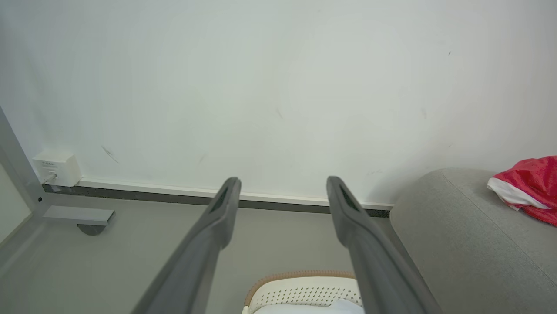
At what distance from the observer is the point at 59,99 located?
1.688 ft

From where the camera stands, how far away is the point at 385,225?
0.79m

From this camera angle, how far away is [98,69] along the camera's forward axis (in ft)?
1.60

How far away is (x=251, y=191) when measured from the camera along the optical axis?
74.1 centimetres

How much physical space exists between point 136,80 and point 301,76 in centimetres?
40.6

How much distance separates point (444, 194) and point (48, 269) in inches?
39.57

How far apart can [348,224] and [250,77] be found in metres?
0.52

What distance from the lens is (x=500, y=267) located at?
386mm

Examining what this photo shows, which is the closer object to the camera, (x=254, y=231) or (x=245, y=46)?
(x=245, y=46)

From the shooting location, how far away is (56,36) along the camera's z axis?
1.445ft

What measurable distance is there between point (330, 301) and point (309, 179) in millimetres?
363

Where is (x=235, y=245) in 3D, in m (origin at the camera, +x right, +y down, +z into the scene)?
(-0.132, 0.241, 0.642)

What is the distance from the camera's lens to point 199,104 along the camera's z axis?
0.56m

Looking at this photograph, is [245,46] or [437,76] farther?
[437,76]

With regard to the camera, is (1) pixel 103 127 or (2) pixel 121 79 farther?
(1) pixel 103 127

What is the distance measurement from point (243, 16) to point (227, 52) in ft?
0.27

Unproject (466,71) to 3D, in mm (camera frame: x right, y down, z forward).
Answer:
(516, -260, 563)

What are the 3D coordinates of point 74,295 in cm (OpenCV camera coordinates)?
(-46.8, 29.6, 45.6)

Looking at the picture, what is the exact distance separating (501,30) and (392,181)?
1.664 feet

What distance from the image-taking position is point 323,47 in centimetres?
50.6

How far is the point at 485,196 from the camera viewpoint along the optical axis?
0.48 metres
